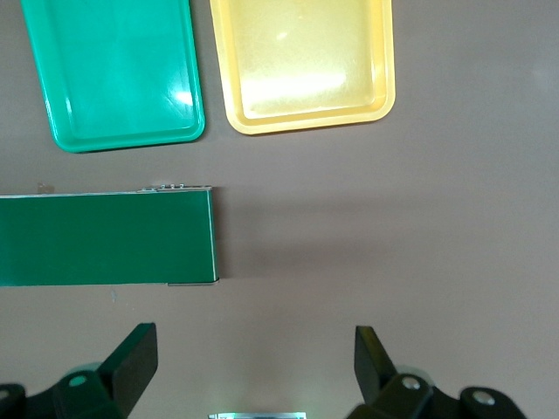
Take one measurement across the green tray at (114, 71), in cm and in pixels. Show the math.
Physical span ≈ 25.2 cm
Opposite edges: (38, 77), (196, 61)
Span in pixels = √((196 - 38)² + (77 - 61)²) = 159 px
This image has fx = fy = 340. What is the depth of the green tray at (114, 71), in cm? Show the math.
Distance = focal length · physical span / span in pixels = 340 · 25.2 / 159 = 53.9 cm
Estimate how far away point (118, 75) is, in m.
0.55
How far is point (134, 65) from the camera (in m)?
0.54
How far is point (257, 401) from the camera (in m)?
0.67
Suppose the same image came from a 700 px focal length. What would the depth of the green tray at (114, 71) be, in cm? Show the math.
Distance = focal length · physical span / span in pixels = 700 · 25.2 / 159 = 110.9 cm
